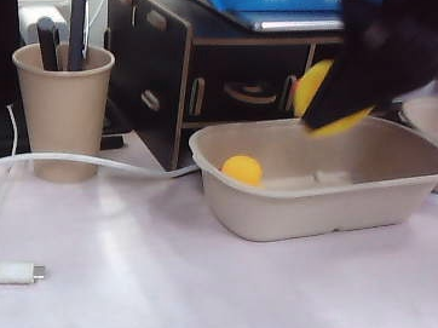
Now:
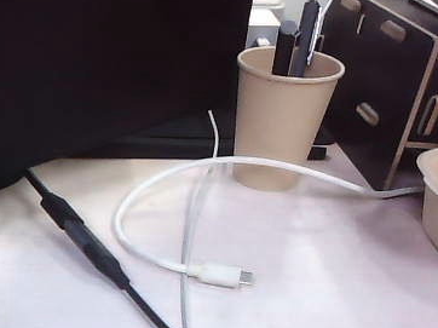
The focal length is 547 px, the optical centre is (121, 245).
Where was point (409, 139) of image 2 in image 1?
[184, 121]
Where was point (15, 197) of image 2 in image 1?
out of view
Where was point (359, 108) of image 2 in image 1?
[143, 96]
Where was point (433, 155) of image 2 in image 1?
[201, 134]
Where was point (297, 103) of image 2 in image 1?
[74, 96]
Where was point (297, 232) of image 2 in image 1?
[93, 220]
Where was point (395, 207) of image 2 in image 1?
[183, 185]
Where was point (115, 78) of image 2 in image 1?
out of view
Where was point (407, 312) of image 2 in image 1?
[189, 280]
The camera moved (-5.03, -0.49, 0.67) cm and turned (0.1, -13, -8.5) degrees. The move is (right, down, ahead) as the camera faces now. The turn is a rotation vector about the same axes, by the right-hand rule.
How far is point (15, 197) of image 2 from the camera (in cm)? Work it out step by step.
Match in image 1: out of view, so can't triangulate
Estimated depth ≈ 40.9 cm
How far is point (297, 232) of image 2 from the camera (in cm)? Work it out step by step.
Match in image 1: (93, 220)
Lens distortion: small
Corrected for the turn = (93, 220) rotated by (-0.1, 13, 8.5) degrees = (222, 226)
Shift in x = 222 - 297 = -75 px
Pixels from centre = 222 - 121 = 101 px
Depth = (focal length · move right - pixels from centre · move ahead) / shift = (547 · (-5.03) - 101 · 0.67) / (-75) = (-2751.41 - 67.67) / (-75) = -2819.08 / (-75) = 37.6 cm
